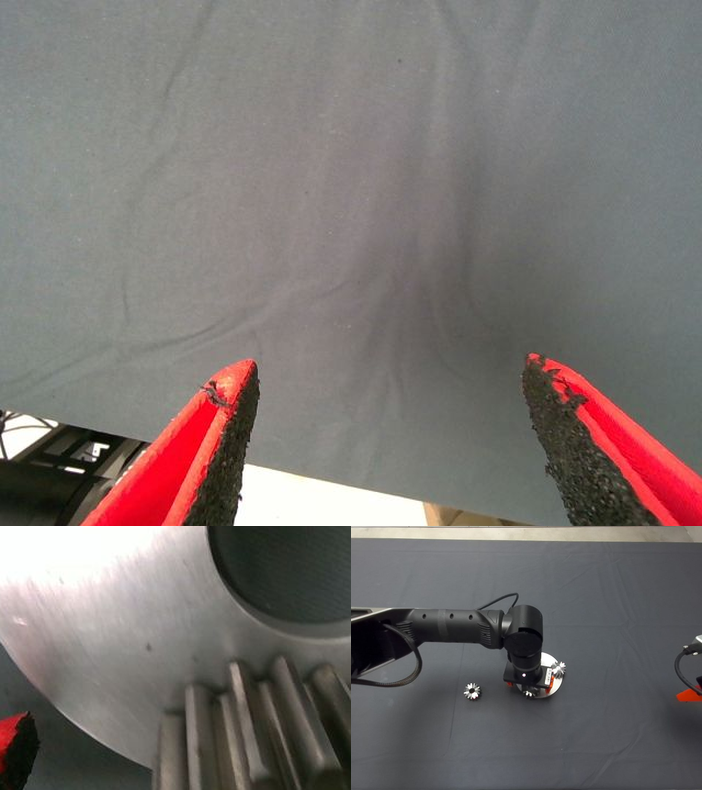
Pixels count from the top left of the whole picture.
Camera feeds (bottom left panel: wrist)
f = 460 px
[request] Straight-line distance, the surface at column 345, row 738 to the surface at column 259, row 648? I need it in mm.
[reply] About 25 millimetres.
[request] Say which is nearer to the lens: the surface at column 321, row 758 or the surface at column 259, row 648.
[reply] The closer one is the surface at column 321, row 758.
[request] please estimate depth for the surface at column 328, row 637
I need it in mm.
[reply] Looks like 95 millimetres.
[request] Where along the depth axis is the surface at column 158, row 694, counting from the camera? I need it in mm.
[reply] 98 millimetres, roughly.
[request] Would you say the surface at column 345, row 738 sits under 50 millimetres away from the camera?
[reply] No.
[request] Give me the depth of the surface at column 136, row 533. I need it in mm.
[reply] Approximately 80 millimetres.
